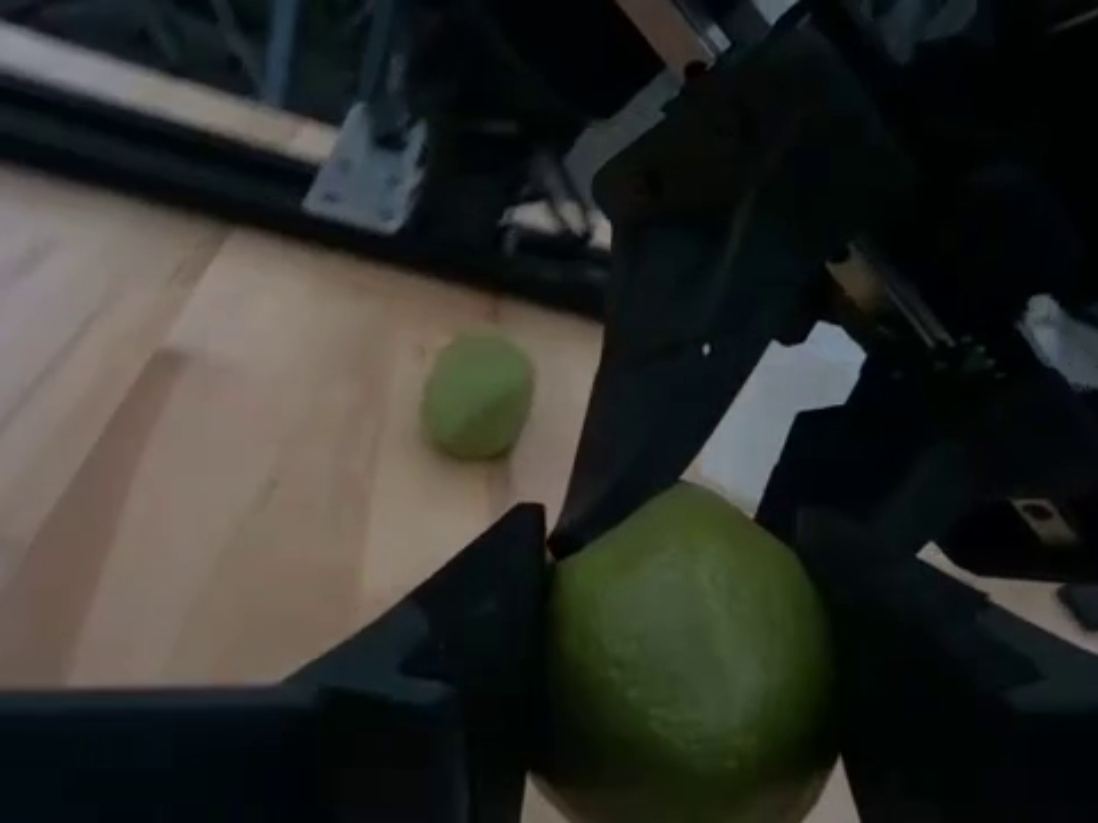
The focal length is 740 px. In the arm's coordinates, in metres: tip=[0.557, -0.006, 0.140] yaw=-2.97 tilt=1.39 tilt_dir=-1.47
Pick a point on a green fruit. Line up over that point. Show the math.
Green fruit: pixel (689, 661)
Where the gripper would land: below the picture
Offset right in the picture ≈ -0.005 m
Offset up in the picture ≈ -0.029 m (measured parallel to the ground, though from here the point appears above the landing spot)
Picture right, in the arm's axes = (cos(yaw), sin(yaw)) = (cos(-2.97), sin(-2.97)) = (-0.985, -0.171)
Picture up, in the arm's axes = (-sin(yaw), cos(yaw)) = (0.171, -0.985)
Move = offset right * picture right + offset up * picture up = -0.005 * (-0.985, -0.171) + (-0.029) * (0.171, -0.985) = (0.000, 0.029) m
Target = tip + move = (0.557, -0.006) + (0.000, 0.029) = (0.557, 0.023) m
Distance to move = sqrt(0.000^2 + 0.029^2) = 0.029 m
Already lined up (within 0.02 m)? 0.029 >= 0.02, so no
